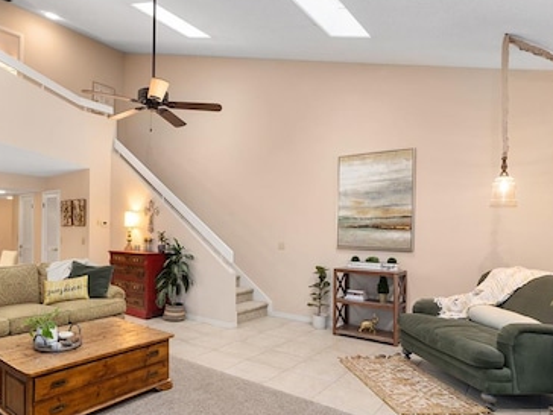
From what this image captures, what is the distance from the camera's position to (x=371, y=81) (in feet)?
19.1

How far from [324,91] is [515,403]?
436 cm

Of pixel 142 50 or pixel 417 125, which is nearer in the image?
pixel 417 125

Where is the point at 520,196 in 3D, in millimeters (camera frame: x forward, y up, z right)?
(4996, 95, 2636)

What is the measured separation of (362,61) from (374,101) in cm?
55

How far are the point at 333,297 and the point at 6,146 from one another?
482cm

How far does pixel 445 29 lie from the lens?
416cm

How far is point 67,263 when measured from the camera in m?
4.71

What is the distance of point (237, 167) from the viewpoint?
6729mm

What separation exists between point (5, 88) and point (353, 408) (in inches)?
211

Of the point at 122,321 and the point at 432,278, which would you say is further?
the point at 432,278

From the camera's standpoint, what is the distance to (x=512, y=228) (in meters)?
5.01

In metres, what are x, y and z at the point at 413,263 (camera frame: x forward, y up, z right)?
(5.47, -0.74, 1.69)

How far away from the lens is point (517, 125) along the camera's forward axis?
5041mm

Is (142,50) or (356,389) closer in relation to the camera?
(356,389)

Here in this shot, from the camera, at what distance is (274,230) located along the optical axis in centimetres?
643

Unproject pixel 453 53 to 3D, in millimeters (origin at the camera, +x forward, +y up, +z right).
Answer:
(4860, 1652, 1860)

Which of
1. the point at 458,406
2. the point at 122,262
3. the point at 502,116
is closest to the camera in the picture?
the point at 458,406

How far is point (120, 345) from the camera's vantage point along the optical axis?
9.76 ft

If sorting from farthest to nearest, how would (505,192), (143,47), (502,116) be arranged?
1. (143,47)
2. (502,116)
3. (505,192)

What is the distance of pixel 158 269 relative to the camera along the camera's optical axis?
6.04 m

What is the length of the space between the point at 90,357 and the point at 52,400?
14.1 inches

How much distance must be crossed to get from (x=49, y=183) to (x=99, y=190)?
156 centimetres
